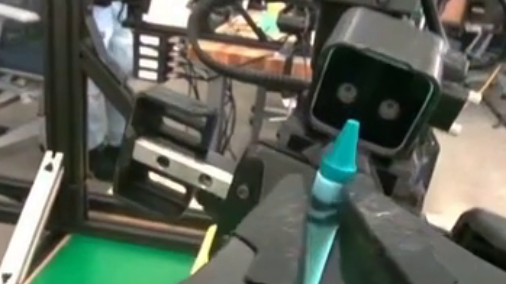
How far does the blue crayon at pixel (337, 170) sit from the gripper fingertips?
Approximately 0.4 inches.
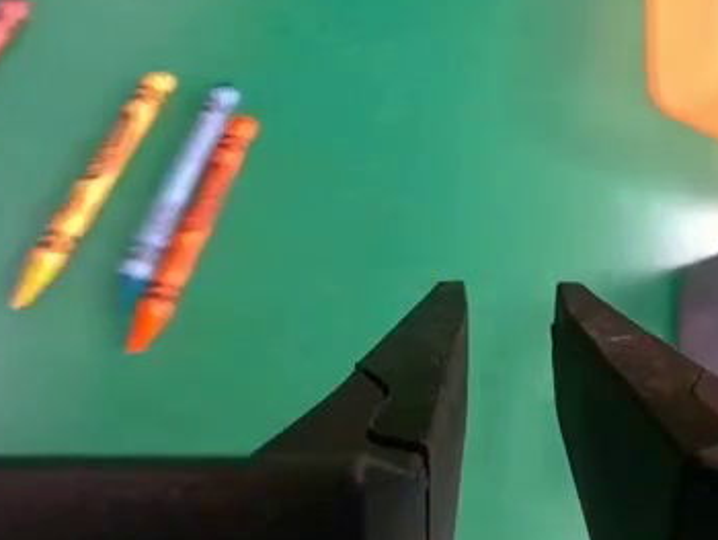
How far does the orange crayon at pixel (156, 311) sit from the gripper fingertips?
Approximately 6.2 inches.
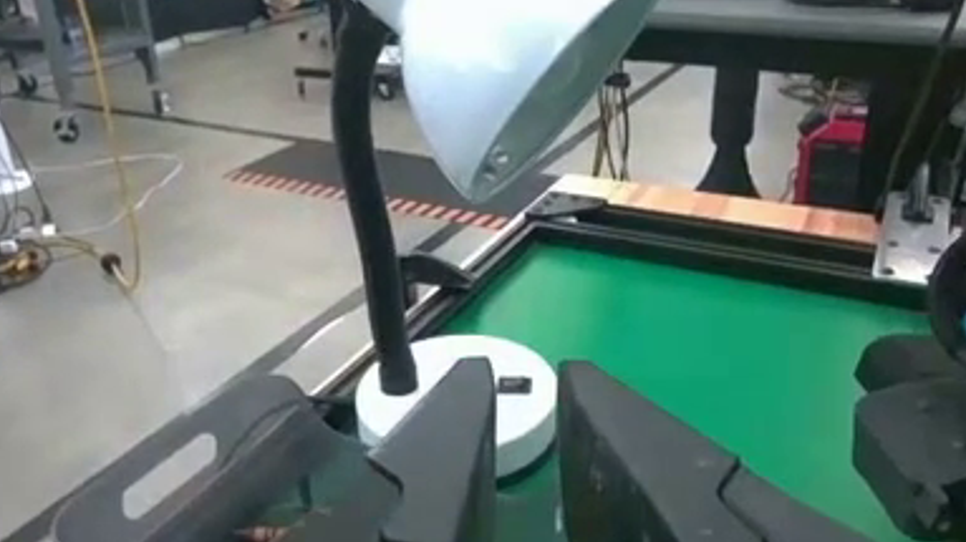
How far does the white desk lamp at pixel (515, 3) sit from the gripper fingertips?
Approximately 9.3 inches.
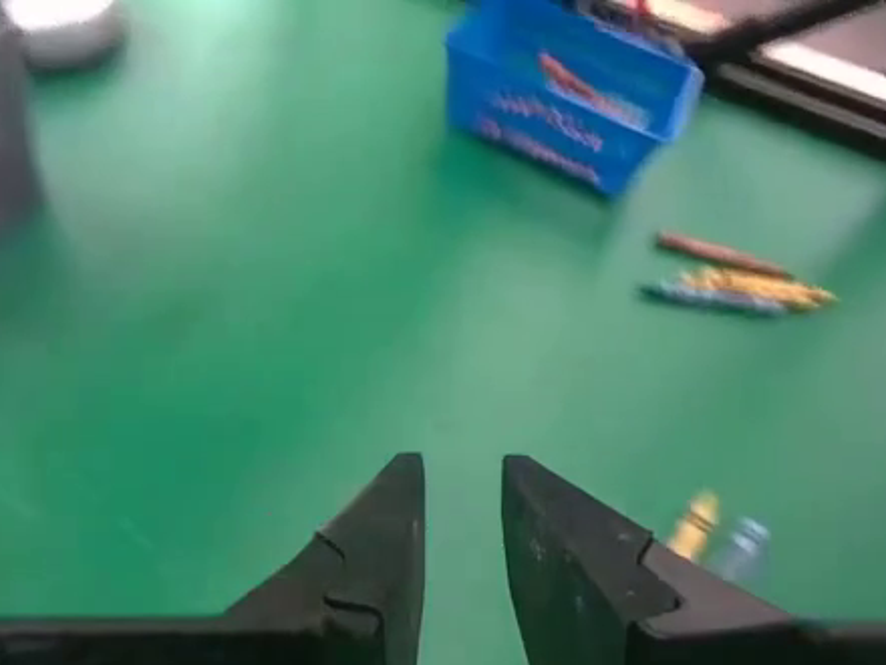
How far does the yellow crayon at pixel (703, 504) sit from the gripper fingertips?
Approximately 8.8 inches.
